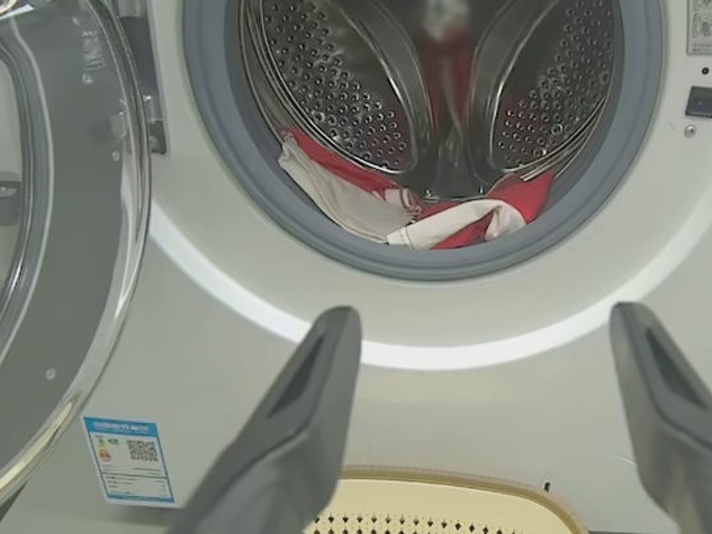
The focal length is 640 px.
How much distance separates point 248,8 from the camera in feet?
1.510

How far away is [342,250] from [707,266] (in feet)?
0.922

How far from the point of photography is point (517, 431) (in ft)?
1.813

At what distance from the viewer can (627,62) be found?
15.72 inches

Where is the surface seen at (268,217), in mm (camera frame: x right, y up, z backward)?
(-65, 38, -515)

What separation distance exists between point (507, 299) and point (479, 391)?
8.7 cm

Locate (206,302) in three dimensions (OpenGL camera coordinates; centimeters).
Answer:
(-11.3, -2.8, -52.9)

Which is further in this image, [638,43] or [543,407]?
[543,407]

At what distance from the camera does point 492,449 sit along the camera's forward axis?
56.9 centimetres

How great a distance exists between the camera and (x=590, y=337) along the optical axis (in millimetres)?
493

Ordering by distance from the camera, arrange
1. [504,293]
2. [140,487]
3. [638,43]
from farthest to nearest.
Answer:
1. [140,487]
2. [504,293]
3. [638,43]

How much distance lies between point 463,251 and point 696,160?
0.185 m

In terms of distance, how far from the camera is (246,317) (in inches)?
20.90

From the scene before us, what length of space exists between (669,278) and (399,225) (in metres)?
0.214

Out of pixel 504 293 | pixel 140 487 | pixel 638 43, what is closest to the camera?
pixel 638 43

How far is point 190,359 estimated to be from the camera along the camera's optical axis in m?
0.561

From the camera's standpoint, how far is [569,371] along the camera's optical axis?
51.2 centimetres

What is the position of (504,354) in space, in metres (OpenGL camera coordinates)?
(0.123, -0.072, -0.517)

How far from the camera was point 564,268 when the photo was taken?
19.06 inches

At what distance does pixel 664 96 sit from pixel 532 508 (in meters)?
0.327

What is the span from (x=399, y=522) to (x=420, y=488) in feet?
0.128

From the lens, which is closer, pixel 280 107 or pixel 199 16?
pixel 199 16

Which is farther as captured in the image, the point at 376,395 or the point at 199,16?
the point at 376,395
